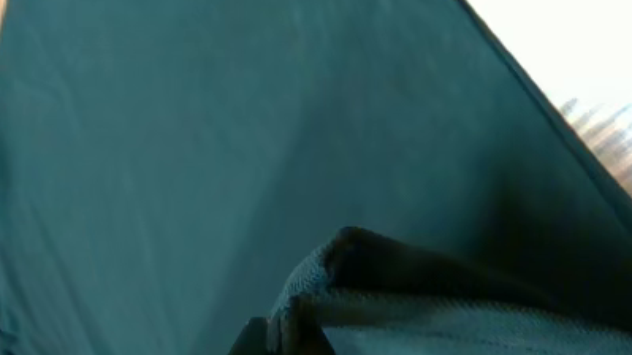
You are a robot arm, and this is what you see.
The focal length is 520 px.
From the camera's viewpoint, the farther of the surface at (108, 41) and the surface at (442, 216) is the surface at (108, 41).
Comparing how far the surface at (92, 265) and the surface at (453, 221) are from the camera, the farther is the surface at (92, 265).
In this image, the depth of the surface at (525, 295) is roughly 0.16 m.
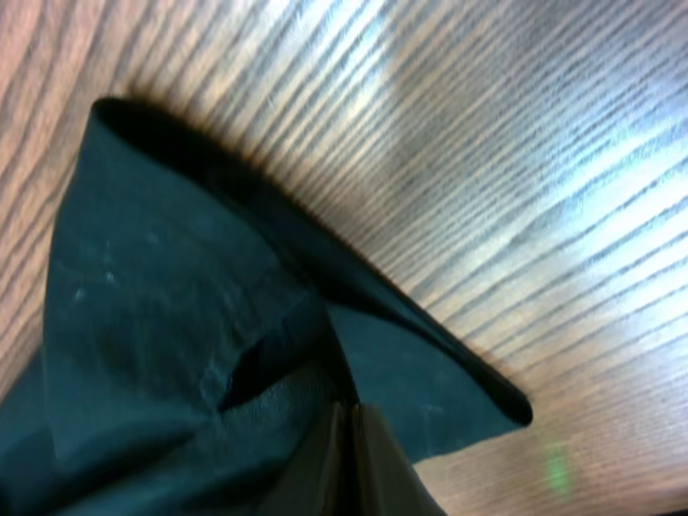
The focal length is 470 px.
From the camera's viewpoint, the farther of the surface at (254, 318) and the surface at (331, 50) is the surface at (254, 318).
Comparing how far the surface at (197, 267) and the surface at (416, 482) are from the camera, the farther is the surface at (197, 267).
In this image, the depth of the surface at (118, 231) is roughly 0.18 m.
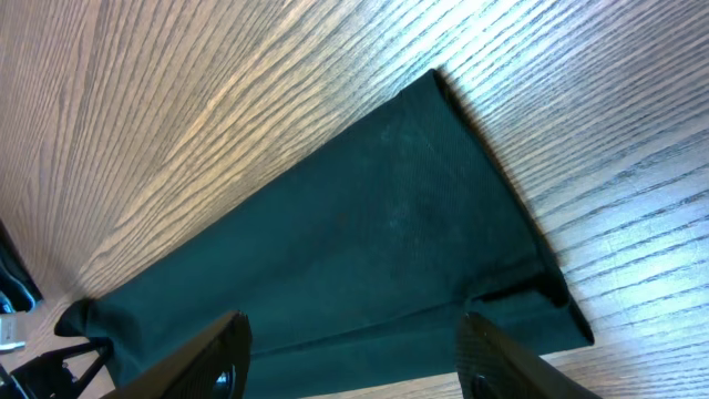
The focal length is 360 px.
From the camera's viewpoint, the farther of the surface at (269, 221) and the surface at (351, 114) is the surface at (269, 221).
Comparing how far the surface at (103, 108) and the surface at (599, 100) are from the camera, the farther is the surface at (103, 108).
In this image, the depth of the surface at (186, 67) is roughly 0.26 m.
